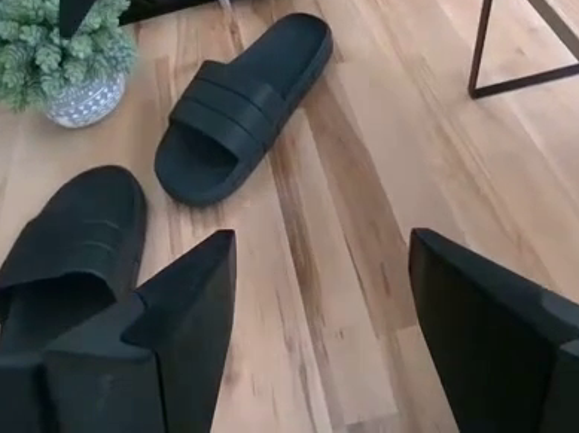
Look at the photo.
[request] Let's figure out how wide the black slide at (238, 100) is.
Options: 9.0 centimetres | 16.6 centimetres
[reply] 9.0 centimetres
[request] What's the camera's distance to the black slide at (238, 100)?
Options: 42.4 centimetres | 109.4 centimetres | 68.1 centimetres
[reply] 42.4 centimetres
